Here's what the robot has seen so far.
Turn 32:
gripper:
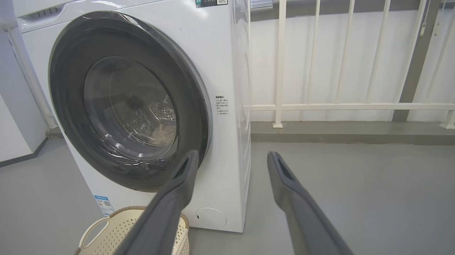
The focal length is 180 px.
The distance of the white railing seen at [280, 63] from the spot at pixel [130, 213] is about 105.0 cm.
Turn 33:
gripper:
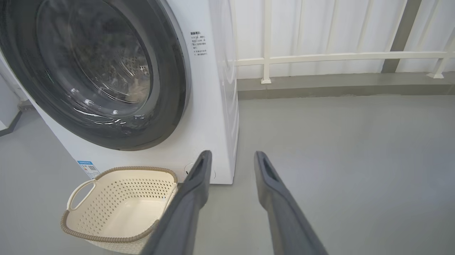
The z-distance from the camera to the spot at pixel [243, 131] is 88.5 cm.
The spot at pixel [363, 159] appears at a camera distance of 64.8 cm.
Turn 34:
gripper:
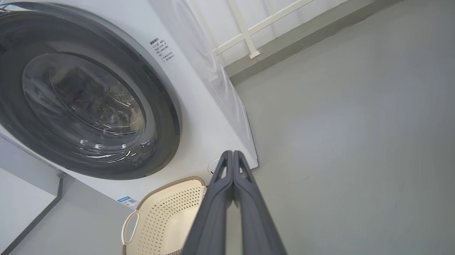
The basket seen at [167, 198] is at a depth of 60.1 cm.
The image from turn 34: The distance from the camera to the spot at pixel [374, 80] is 62.9 cm.
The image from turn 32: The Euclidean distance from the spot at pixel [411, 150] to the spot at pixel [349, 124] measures 37.7 cm.
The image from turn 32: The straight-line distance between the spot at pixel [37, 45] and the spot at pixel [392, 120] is 193.8 cm.
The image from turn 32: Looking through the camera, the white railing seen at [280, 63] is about 105.8 cm away.
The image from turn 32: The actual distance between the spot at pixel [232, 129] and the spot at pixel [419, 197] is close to 84.9 cm.
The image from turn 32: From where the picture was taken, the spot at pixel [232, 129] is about 43.3 cm away.
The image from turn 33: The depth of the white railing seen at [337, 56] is 109.4 cm.
